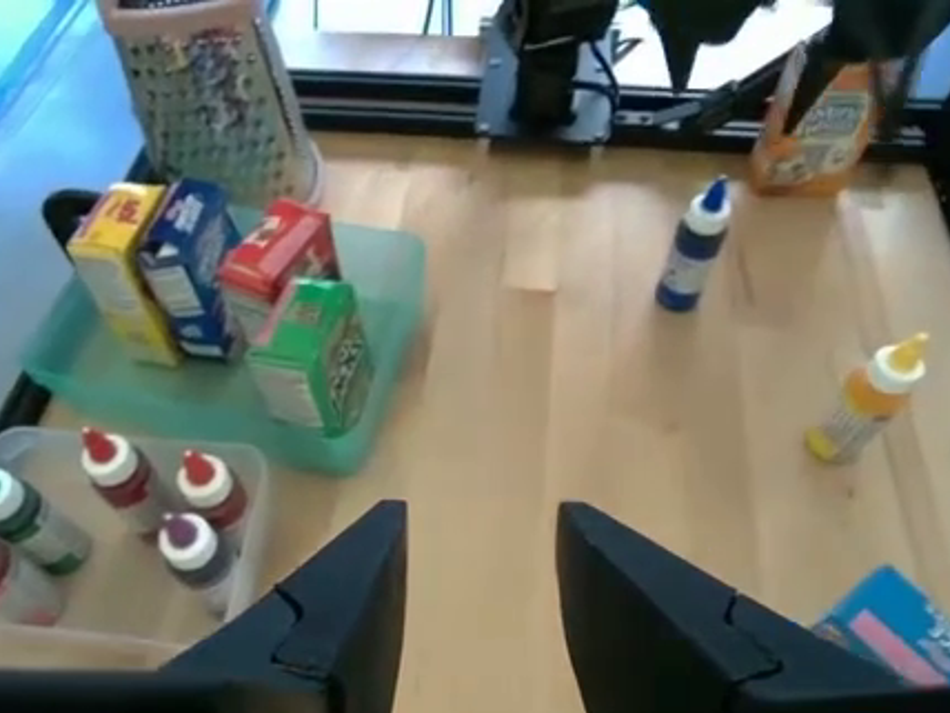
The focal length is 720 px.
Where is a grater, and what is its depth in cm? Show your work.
Position in the image: (196, 45)
Opposite edges: (141, 123), (286, 75)
Size in the image = sqrt((286 - 141)**2 + (123 - 75)**2) = 153 px
Real size ~ 12.2 cm
Distance = focal length * real size / size in the image = 720 * 12.2 / 153 = 57.4 cm
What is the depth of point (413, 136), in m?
0.710
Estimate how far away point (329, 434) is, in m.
0.462
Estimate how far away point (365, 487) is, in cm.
50.3
